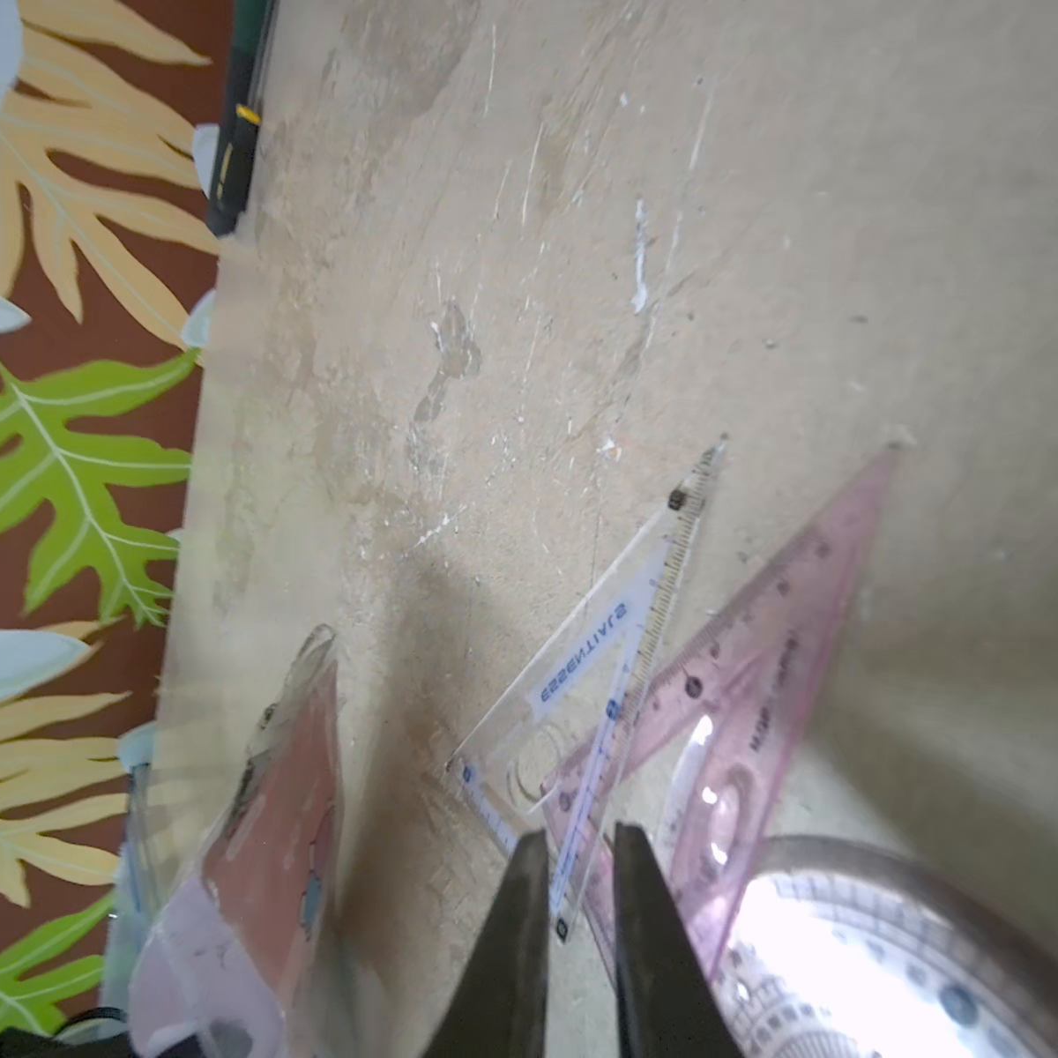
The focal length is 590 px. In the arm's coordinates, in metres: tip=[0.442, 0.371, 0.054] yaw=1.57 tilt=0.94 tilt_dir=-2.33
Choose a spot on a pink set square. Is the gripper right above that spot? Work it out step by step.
Pink set square: pixel (748, 676)
Where the gripper would land: (715, 809)
Offset right in the picture: about 0.009 m
Offset up in the picture: about 0.026 m
Picture right, in the arm's axes = (cos(yaw), sin(yaw)) = (cos(1.57), sin(1.57)) = (0.001, 1.000)
Picture up, in the arm's axes = (-sin(yaw), cos(yaw)) = (-1.000, 0.001)
Move = offset right * picture right + offset up * picture up = 0.009 * (0.001, 1.000) + 0.026 * (-1.000, 0.001) = (-0.026, 0.009) m
New position = tip + move = (0.442, 0.371) + (-0.026, 0.009) = (0.416, 0.380) m
Distance to move = sqrt((-0.026)^2 + 0.009^2) = 0.028 m
Lined up (within 0.02 m)? 0.028 >= 0.02, so no
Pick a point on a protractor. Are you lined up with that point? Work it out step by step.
Protractor: pixel (875, 954)
Where the gripper would land: (715, 809)
Offset right in the picture: about 0.030 m
Offset up in the picture: about -0.016 m
Picture right, in the arm's axes = (cos(yaw), sin(yaw)) = (cos(1.57), sin(1.57)) = (0.001, 1.000)
Picture up, in the arm's axes = (-sin(yaw), cos(yaw)) = (-1.000, 0.001)
Move = offset right * picture right + offset up * picture up = 0.030 * (0.001, 1.000) + (-0.016) * (-1.000, 0.001) = (0.016, 0.030) m
New position = tip + move = (0.442, 0.371) + (0.016, 0.030) = (0.458, 0.401) m
Distance to move = sqrt(0.016^2 + 0.030^2) = 0.034 m
Lined up (within 0.02 m)? 0.034 >= 0.02, so no
